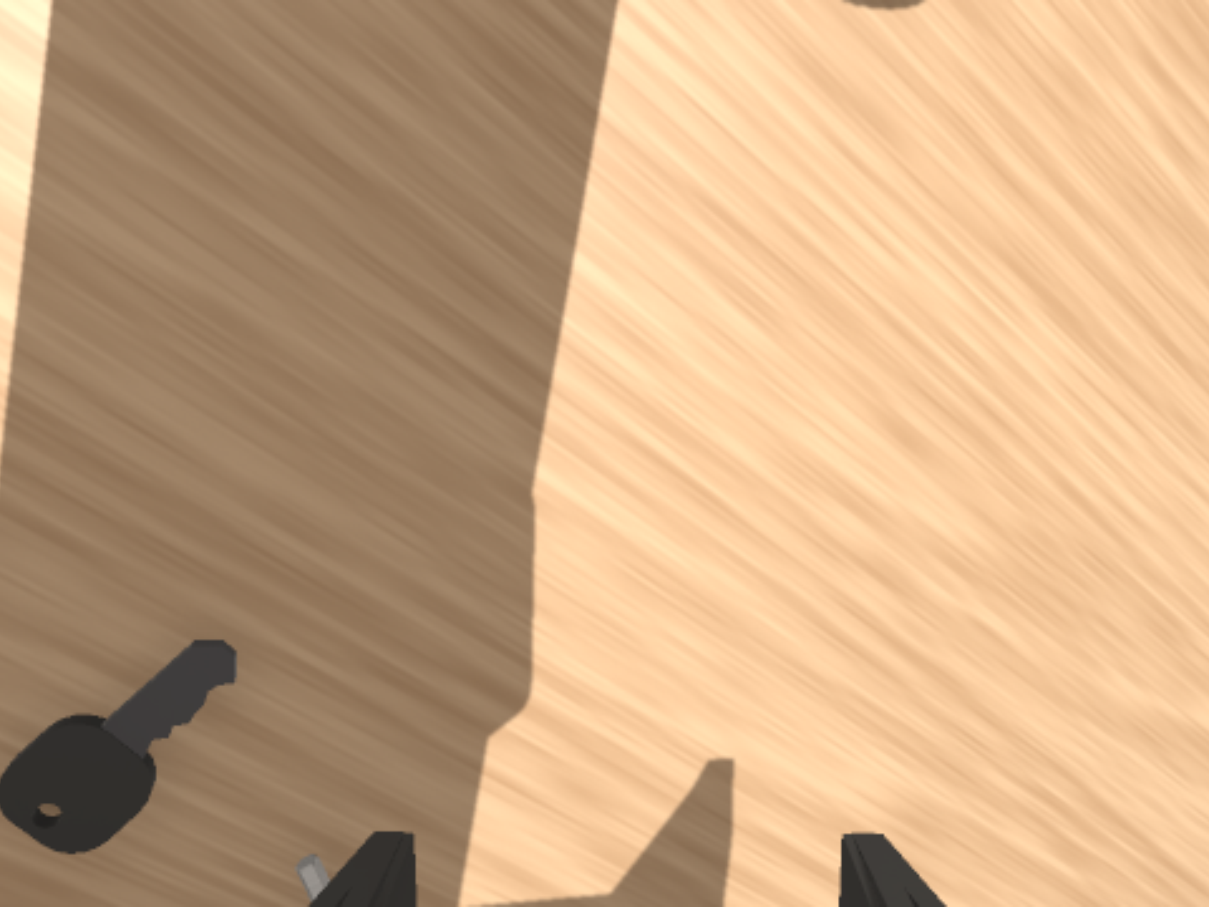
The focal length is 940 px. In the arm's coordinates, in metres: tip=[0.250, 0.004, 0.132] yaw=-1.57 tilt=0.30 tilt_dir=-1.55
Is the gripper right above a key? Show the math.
Key: pixel (107, 754)
Spot straight below the gripper: (546, 724)
Error right in the image ≈ -0.069 m
Error up in the image ≈ 0.006 m (measured parallel to the ground, though from here the point appears below the landing spot)
Image right, in the arm's axes = (cos(yaw), sin(yaw)) = (cos(-1.57), sin(-1.57)) = (0.001, -1.000)
Image up, in the arm's axes = (-sin(yaw), cos(yaw)) = (1.000, 0.001)
Move = error right · image right + error up · image up = -0.069 · (0.001, -1.000) + 0.006 · (1.000, 0.001) = (0.006, 0.069) m
Target = tip + move = (0.250, 0.004) + (0.006, 0.069) = (0.256, 0.073) m
Length of the move = √(0.006² + 0.069²) = 0.069 m
Lined up (within 0.02 m)? 0.069 ≥ 0.02, so no
